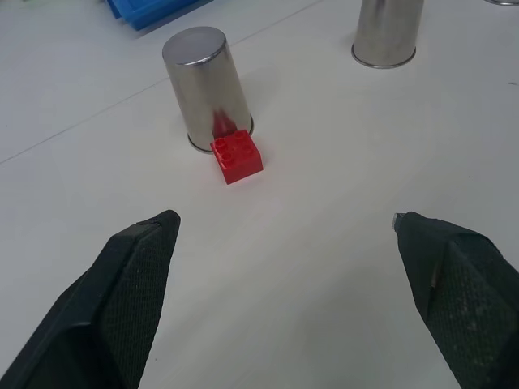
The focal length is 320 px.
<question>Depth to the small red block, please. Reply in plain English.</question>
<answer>It's 25.4 cm away.</answer>
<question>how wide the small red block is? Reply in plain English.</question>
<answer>Approximately 3.2 cm.</answer>
